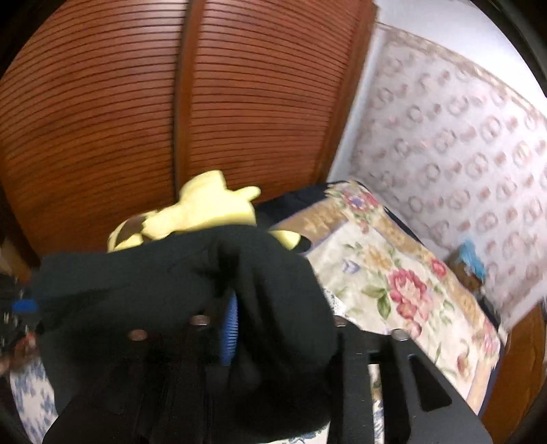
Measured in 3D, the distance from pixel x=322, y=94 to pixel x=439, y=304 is 1.042 m.
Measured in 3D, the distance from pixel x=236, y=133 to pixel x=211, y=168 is 0.147 m.
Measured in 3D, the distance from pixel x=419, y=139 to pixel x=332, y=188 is 1.006 m.
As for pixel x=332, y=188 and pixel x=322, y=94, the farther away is pixel x=332, y=188.
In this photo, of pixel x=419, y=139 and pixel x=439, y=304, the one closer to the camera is pixel x=439, y=304.
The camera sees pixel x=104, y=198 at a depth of 0.532 m.
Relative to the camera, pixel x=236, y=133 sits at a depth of 0.651 m.
